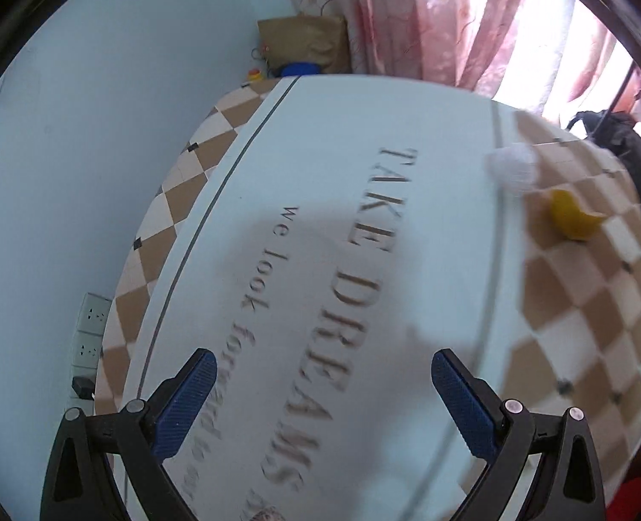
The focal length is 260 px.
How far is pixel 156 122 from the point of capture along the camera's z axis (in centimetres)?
49.3

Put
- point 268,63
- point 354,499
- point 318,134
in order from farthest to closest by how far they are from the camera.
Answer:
1. point 268,63
2. point 318,134
3. point 354,499

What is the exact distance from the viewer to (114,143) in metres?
0.405

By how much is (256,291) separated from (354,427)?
10.5 centimetres

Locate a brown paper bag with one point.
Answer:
(305, 39)

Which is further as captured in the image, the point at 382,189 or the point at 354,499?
the point at 382,189

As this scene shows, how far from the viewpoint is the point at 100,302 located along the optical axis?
447mm

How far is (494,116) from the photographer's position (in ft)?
0.613

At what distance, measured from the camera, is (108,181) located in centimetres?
42.2

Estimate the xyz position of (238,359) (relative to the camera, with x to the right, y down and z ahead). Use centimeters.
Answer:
(-5.3, 6.3, 15.4)

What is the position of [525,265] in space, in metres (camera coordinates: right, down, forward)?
(0.138, 0.001, 0.137)

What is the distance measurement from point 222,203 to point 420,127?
180 mm

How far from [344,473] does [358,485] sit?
1.2cm

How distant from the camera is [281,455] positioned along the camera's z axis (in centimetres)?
12.6

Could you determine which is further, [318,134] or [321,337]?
[318,134]

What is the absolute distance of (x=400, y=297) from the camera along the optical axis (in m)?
0.149

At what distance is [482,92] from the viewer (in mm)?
588

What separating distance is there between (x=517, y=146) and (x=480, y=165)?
0.056 metres
